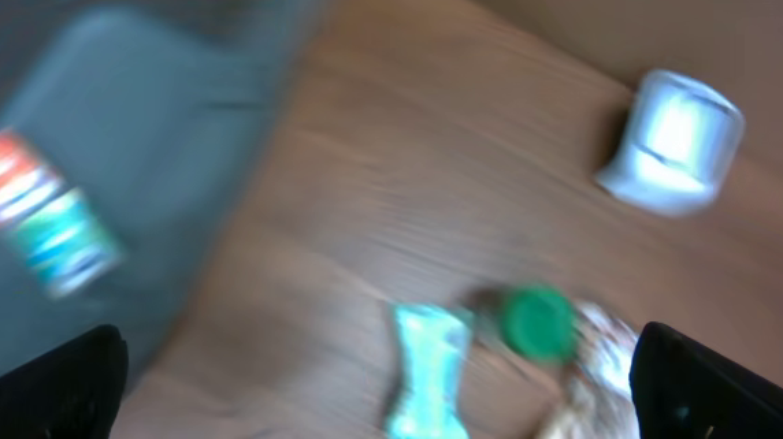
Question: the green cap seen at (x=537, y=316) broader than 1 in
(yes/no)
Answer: Yes

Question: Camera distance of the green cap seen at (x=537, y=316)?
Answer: Approx. 39.0 cm

